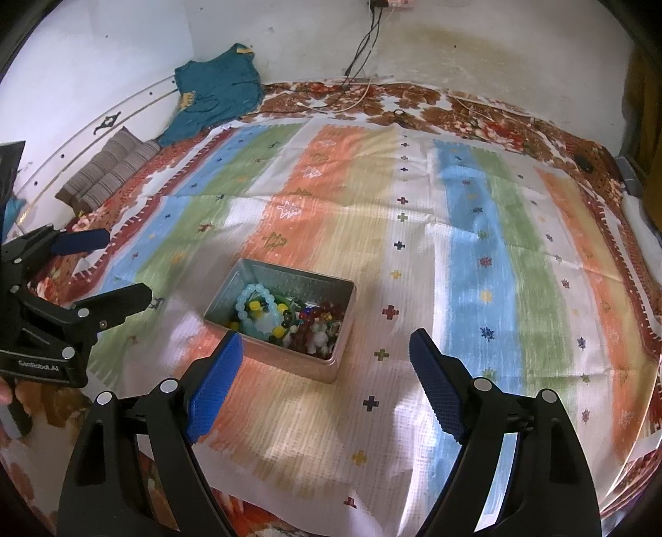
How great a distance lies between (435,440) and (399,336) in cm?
12.7

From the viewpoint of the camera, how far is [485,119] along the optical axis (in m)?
0.654

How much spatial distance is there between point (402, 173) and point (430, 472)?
506mm

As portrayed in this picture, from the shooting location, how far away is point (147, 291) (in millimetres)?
119

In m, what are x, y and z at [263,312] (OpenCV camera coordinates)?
(-0.083, 0.053, 0.308)

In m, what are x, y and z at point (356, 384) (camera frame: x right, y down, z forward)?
(0.027, 0.118, 0.243)

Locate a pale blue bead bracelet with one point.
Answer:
[259, 308]

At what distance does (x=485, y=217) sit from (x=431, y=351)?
39.6cm

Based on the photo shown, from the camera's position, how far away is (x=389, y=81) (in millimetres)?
786

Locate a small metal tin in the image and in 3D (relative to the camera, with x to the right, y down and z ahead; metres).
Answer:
(256, 269), at (-0.088, 0.000, 0.295)

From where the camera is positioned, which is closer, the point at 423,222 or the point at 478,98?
the point at 423,222

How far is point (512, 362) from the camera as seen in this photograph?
0.804 ft

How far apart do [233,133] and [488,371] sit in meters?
0.879

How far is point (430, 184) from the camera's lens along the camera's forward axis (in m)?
0.461

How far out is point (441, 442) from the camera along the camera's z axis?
20.2cm

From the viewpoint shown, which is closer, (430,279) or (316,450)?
(316,450)

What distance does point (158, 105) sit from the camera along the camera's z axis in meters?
0.753

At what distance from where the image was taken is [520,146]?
1.953ft

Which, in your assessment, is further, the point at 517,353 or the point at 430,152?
the point at 430,152
